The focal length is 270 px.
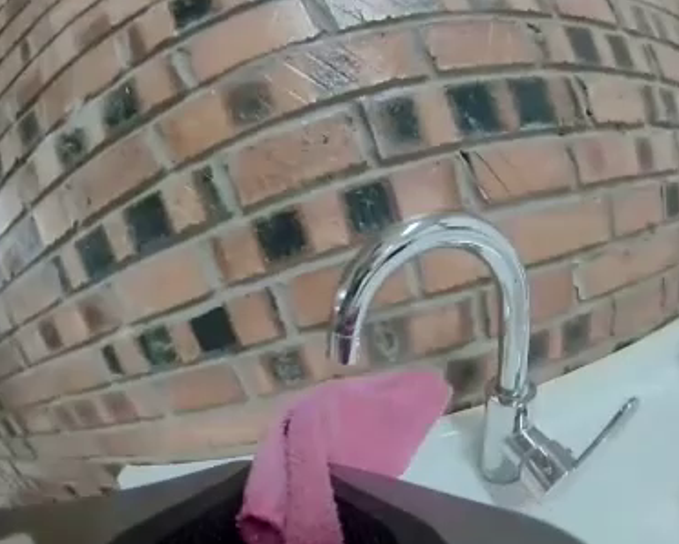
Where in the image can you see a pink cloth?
(316,490)

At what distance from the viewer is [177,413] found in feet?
0.852

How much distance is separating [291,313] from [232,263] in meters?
0.070

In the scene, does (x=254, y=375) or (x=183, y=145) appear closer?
(x=183, y=145)

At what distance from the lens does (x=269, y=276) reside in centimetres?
24.1

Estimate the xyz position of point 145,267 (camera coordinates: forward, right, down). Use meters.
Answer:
(0.229, -0.186, -0.011)

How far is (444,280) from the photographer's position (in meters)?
0.252

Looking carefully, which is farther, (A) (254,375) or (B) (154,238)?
(A) (254,375)

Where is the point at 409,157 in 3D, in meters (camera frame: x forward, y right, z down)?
(0.231, 0.059, -0.095)

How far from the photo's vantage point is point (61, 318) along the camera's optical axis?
228 millimetres

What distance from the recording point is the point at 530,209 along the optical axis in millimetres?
245

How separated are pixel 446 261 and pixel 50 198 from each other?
0.413 metres

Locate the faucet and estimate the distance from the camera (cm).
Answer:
(506,345), 19.1 cm

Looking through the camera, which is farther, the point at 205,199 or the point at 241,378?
the point at 241,378

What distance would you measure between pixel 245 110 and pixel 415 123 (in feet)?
0.455

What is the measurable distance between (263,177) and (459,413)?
309 millimetres

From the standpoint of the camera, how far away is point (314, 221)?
0.235 metres

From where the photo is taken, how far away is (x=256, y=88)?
21.2 cm

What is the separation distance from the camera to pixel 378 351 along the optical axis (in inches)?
10.24
